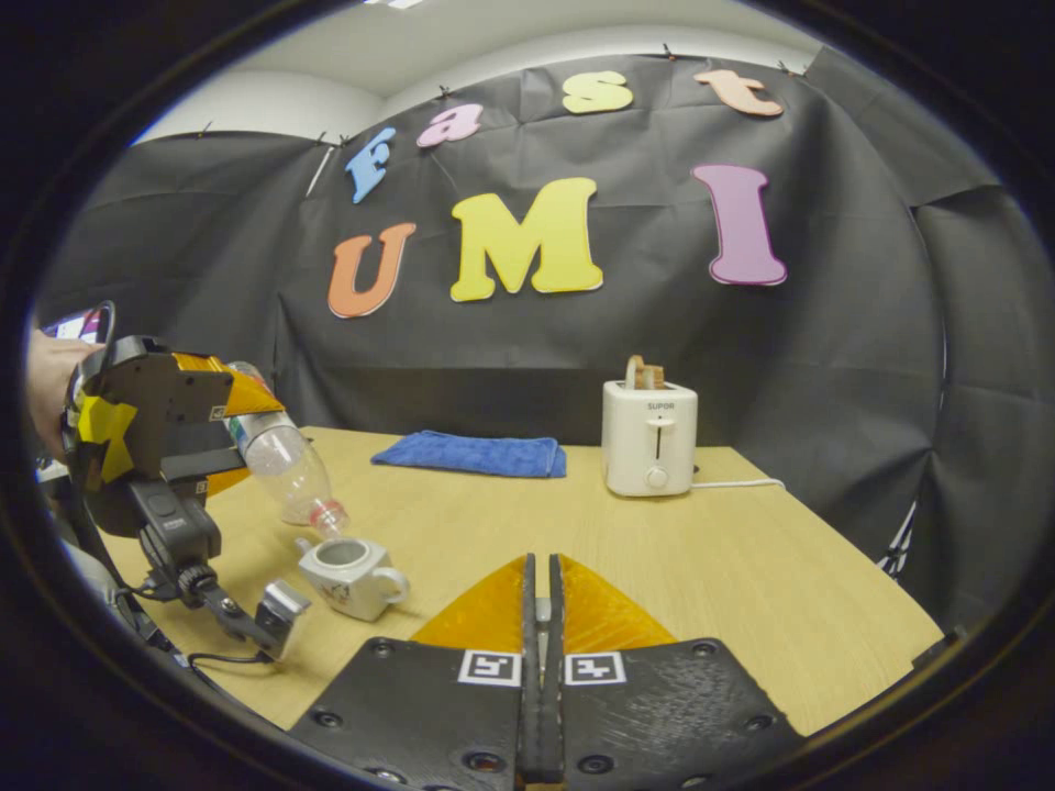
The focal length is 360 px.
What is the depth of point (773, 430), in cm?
62.7
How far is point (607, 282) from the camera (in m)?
0.659
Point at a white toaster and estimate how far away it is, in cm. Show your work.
Location: (650, 415)
Edges: (602, 437), (695, 441)
Apparent size = √((695 - 602)² + (441 - 437)²) = 93 px
Real size ≈ 13.0 cm
Depth = focal length · real size / apparent size = 360 · 13.0 / 93 = 50.3 cm
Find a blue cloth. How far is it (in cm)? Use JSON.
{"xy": [498, 457], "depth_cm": 66.4}
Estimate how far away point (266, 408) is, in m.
0.229
